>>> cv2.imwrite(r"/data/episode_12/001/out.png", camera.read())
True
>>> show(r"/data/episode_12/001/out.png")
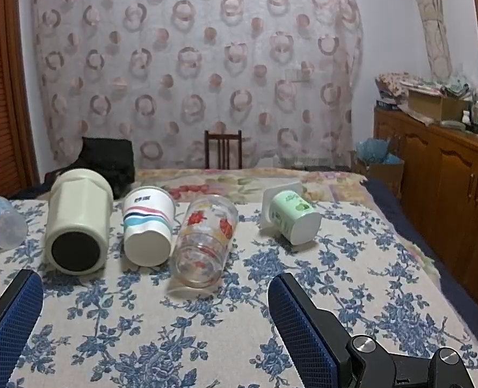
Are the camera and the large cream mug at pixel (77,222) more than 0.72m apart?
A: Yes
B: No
B

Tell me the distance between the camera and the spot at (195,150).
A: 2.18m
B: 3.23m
A

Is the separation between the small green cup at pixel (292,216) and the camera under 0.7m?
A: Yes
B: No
A

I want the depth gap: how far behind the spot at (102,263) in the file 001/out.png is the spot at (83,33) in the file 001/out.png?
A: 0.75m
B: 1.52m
B

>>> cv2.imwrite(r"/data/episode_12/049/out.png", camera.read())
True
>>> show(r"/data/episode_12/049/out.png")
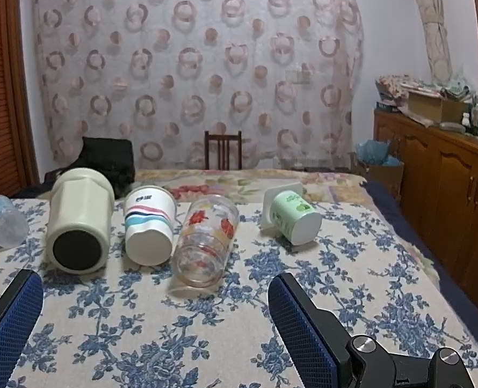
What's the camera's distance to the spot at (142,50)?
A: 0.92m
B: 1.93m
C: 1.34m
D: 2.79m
B

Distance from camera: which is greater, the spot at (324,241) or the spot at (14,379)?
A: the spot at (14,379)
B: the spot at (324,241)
B

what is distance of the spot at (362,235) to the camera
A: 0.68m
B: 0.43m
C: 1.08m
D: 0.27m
B

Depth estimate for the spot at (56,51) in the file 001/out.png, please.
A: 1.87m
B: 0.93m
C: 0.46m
A

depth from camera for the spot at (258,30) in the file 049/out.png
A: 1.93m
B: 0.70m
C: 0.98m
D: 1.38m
A

